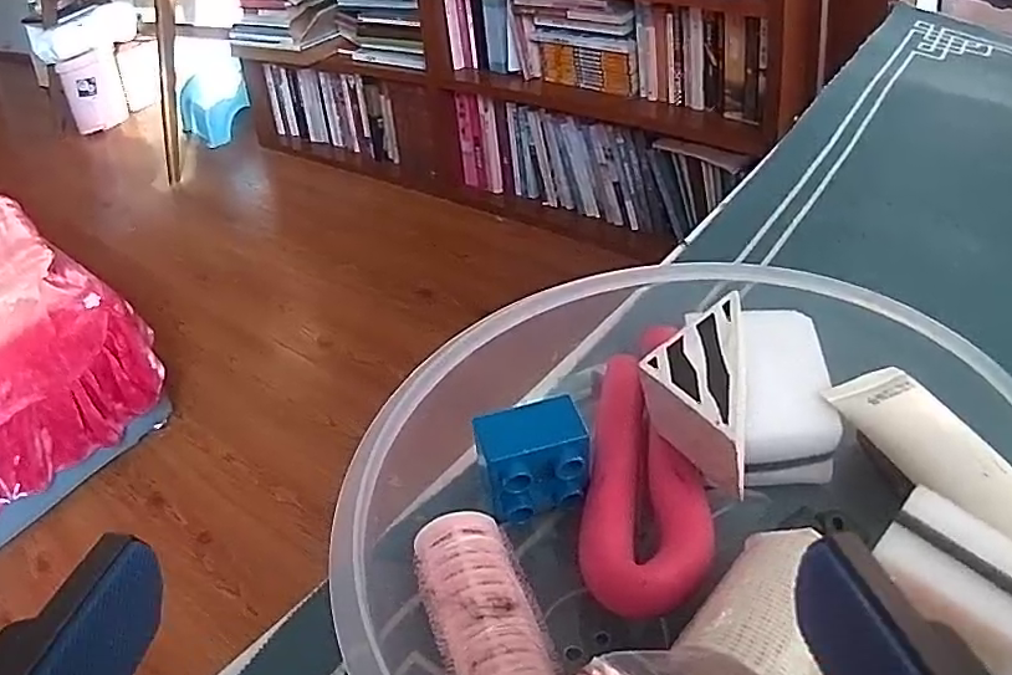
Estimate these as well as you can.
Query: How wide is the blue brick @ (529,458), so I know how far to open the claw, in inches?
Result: Somewhere near 1.3 inches.
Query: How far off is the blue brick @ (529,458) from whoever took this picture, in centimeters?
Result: 21.7 centimeters or so.
